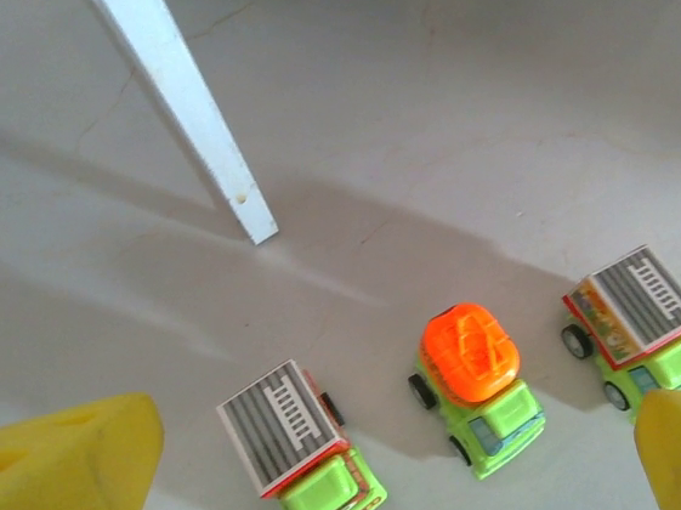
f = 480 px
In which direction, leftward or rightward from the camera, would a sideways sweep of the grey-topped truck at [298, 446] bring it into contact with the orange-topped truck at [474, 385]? Rightward.
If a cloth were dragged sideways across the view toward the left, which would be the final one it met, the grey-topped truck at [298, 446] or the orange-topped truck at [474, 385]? The grey-topped truck.
